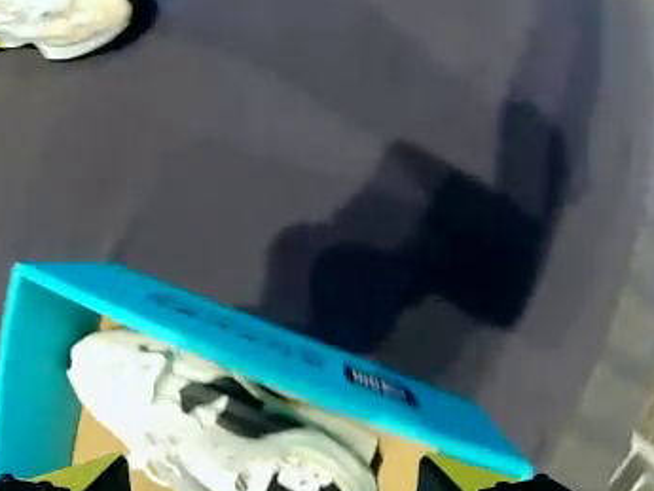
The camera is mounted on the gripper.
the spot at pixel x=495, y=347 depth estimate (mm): 344
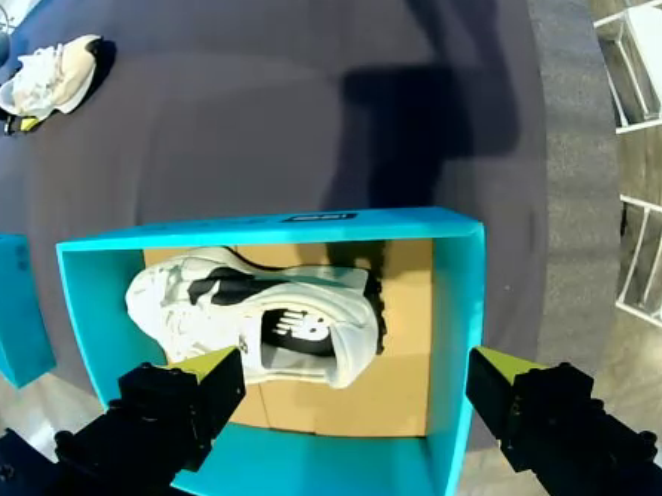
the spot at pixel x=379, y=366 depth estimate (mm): 335
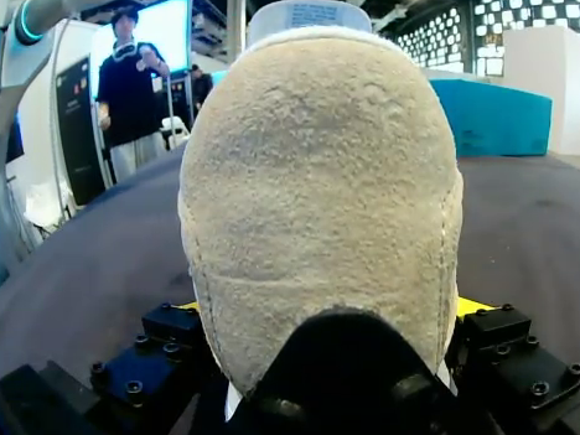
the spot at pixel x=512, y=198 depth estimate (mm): 216
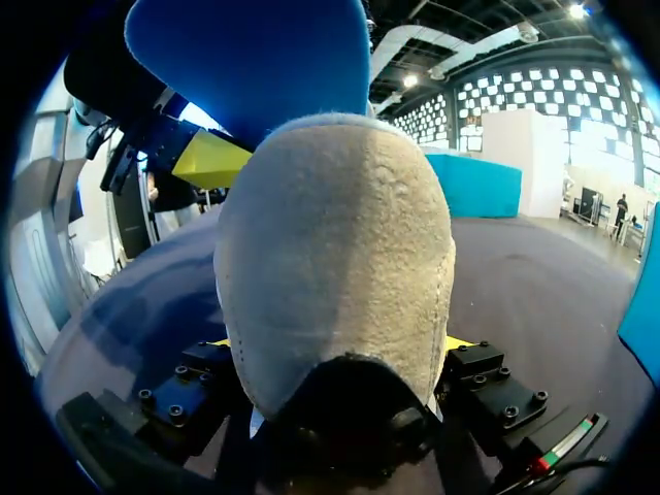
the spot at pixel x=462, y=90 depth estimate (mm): 3981
